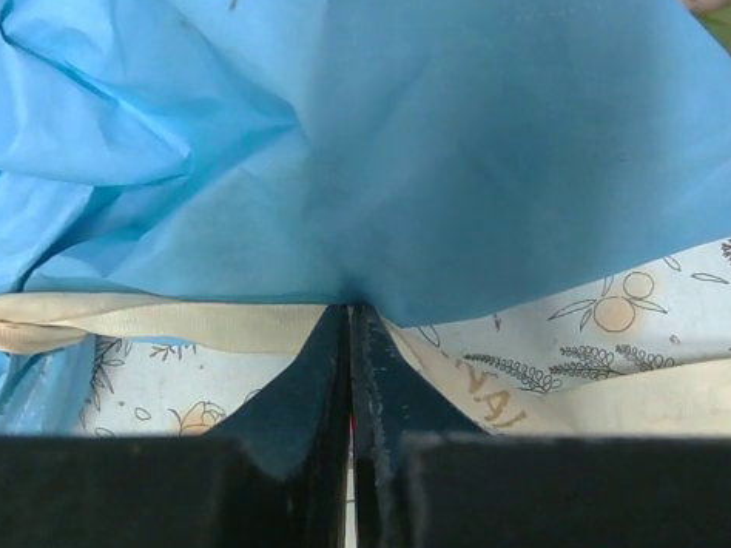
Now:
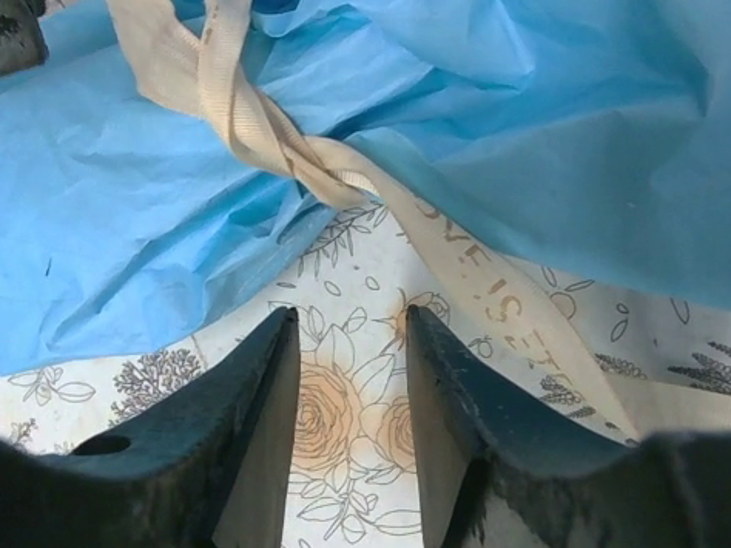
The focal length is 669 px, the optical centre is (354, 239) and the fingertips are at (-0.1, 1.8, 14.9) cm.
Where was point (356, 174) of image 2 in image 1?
[49, 315]
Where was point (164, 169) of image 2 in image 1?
out of view
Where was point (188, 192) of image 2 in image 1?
out of view
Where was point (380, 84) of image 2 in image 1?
[47, 220]
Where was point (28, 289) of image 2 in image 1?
out of view
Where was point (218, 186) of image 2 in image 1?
out of view
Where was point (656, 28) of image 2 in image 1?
[241, 80]
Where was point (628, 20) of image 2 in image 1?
[228, 80]
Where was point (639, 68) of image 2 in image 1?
[258, 119]
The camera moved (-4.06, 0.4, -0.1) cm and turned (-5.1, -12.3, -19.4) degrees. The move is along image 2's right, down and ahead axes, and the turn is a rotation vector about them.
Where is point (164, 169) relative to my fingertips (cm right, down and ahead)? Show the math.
Same point in image 1: out of view, so can't triangulate
Depth ≈ 19.8 cm
Right of the camera = (x − centre x) × depth / focal length = (164 − 354) × 19.8 / 669 = -5.6 cm
Down from the camera = (y − centre y) × depth / focal length = (169 − 239) × 19.8 / 669 = -2.1 cm
From the fingertips = (right, down, depth) − fingertips = (-5.6, -2.1, 19.8) − (-0.1, 1.8, 14.9) = (-5.5, -3.9, 4.9) cm
Between the fingers? no
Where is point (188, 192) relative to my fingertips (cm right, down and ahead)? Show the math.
Same point in image 1: out of view, so can't triangulate
Depth ≈ 19.7 cm
Right of the camera = (x − centre x) × depth / focal length = (188 − 354) × 19.7 / 669 = -4.9 cm
Down from the camera = (y − centre y) × depth / focal length = (192 − 239) × 19.7 / 669 = -1.4 cm
From the fingertips = (right, down, depth) − fingertips = (-4.9, -1.4, 19.7) − (-0.1, 1.8, 14.9) = (-4.8, -3.2, 4.8) cm
Between the fingers? no
